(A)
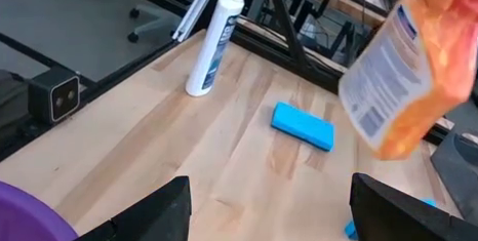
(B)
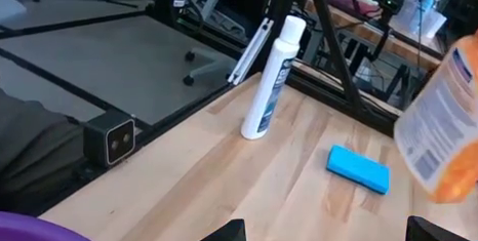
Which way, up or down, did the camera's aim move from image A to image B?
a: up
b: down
a
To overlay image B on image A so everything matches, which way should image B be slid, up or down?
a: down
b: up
b
